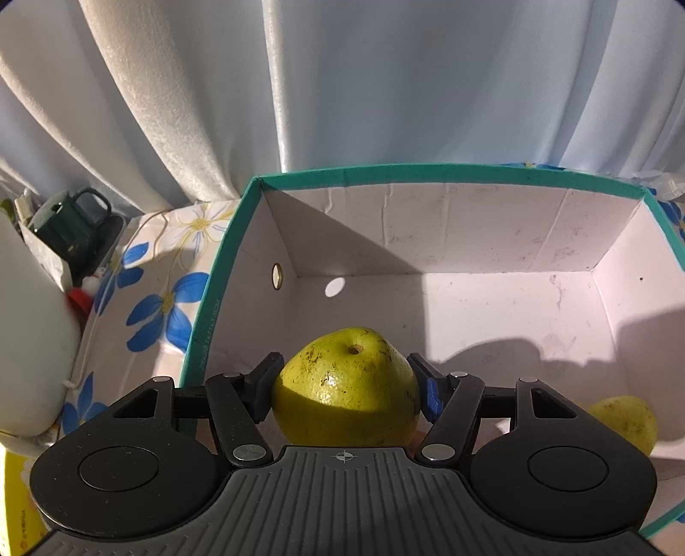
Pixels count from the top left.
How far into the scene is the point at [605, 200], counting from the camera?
16.8 centimeters
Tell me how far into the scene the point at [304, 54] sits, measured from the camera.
20.1 centimeters
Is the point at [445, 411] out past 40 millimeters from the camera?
yes
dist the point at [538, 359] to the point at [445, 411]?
17.7 centimeters
